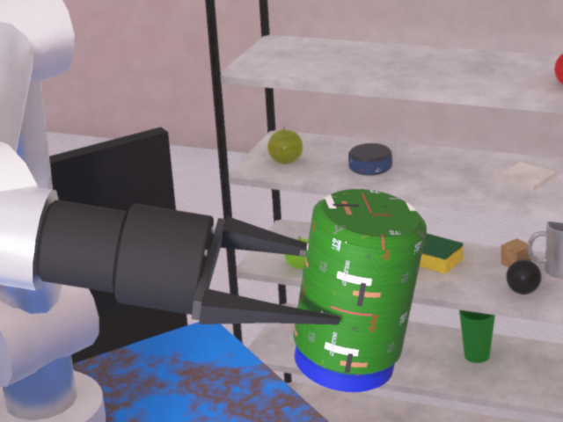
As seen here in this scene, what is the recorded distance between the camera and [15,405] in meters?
1.34

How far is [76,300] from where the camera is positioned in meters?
1.31

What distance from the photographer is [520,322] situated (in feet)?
10.83

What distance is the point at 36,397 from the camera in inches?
52.23

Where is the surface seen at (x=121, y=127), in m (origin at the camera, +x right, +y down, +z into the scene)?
(-0.534, -0.281, 4.480)

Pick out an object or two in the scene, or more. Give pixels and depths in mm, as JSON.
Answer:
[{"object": "jar", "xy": [358, 287], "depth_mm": 897}]

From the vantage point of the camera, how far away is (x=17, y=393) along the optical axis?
1327 millimetres

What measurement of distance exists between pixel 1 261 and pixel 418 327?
2.03m

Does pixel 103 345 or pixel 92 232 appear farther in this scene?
pixel 103 345

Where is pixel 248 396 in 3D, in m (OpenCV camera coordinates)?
(-0.035, 0.196, 1.415)

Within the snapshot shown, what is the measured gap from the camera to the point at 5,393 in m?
1.34

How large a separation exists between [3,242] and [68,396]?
465mm

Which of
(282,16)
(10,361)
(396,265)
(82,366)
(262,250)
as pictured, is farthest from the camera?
(282,16)

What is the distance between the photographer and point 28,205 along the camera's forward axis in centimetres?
92.2

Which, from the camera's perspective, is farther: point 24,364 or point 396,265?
point 24,364

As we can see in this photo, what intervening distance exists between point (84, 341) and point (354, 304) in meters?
0.50

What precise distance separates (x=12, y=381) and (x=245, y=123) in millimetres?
3038

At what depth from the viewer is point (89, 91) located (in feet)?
14.66
